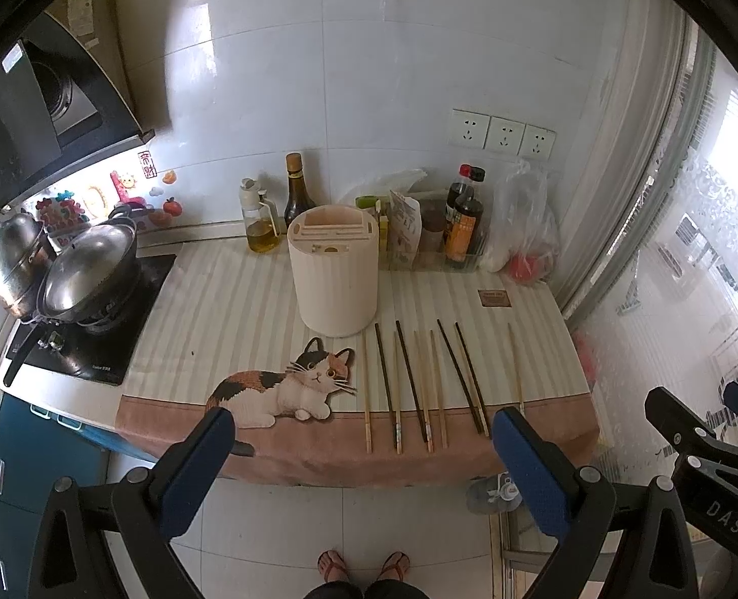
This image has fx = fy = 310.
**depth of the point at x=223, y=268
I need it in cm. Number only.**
70.0

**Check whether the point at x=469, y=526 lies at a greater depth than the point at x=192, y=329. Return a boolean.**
True

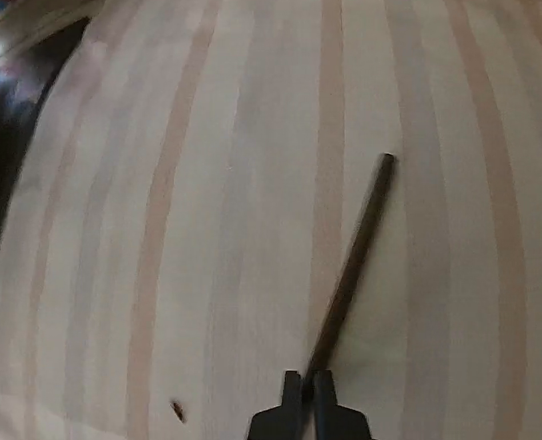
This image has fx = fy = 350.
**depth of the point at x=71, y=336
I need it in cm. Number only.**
15.0

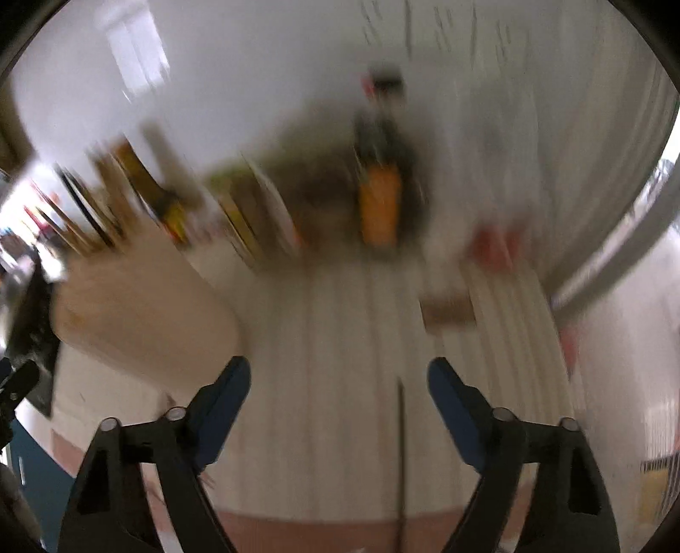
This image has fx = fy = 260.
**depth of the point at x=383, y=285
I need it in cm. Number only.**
34.7

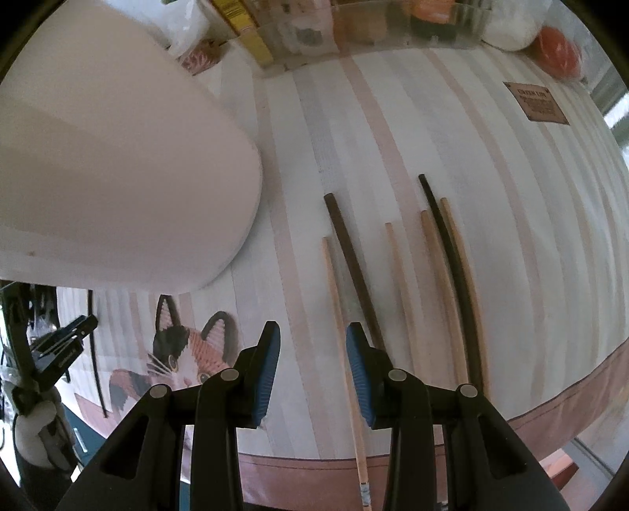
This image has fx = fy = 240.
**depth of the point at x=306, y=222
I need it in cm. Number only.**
15.6

